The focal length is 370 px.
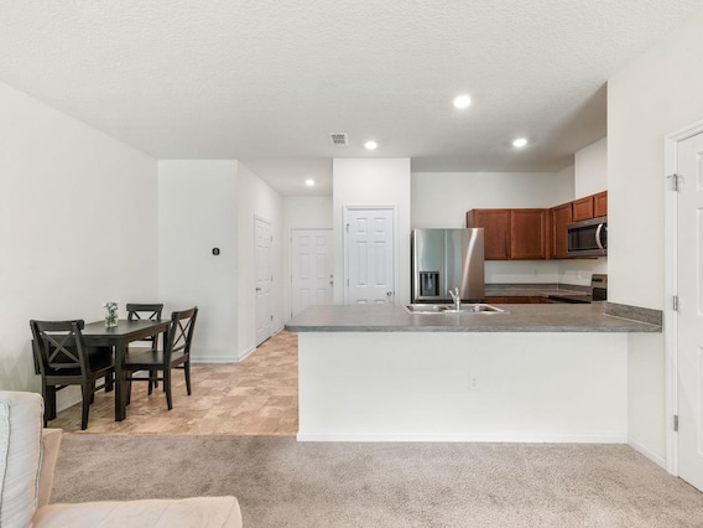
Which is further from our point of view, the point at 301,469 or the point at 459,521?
the point at 301,469

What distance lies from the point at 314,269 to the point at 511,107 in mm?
4934

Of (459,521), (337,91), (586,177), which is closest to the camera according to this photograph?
(459,521)

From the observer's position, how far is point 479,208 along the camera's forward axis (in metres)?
5.40

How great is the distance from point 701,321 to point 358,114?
285cm

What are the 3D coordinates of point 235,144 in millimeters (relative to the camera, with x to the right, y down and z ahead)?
(-1316, -1362, 4290)

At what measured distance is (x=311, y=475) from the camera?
2283 mm

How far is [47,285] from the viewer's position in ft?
10.8

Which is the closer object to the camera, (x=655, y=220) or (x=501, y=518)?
(x=501, y=518)

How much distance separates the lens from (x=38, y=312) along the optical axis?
10.5 feet

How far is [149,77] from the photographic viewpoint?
2729 mm

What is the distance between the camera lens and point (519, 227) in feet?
16.8

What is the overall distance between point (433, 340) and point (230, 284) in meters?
3.18

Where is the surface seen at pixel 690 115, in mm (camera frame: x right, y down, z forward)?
(1880, -820, 2033)

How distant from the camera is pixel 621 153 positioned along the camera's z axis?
2.59 meters

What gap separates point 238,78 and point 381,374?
2401mm

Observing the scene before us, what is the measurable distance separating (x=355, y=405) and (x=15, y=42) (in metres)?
3.21

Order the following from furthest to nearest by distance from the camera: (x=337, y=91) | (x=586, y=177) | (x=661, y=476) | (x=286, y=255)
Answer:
(x=286, y=255) → (x=586, y=177) → (x=337, y=91) → (x=661, y=476)

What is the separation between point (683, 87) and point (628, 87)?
51 cm

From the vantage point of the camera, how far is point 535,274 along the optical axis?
5468mm

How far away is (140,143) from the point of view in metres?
4.28

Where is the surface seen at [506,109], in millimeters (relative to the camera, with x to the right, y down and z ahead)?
(1382, -1367, 3286)

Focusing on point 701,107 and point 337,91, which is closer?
point 701,107
